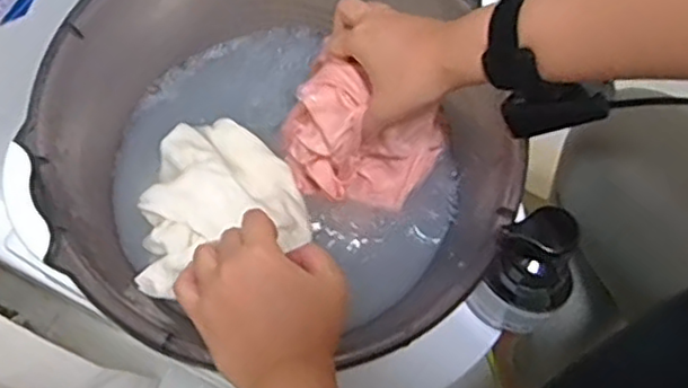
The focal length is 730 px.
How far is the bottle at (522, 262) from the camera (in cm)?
57.1
